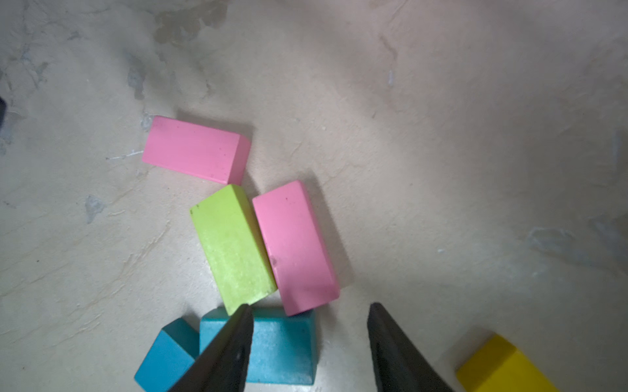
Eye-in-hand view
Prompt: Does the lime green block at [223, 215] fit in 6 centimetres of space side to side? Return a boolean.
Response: true

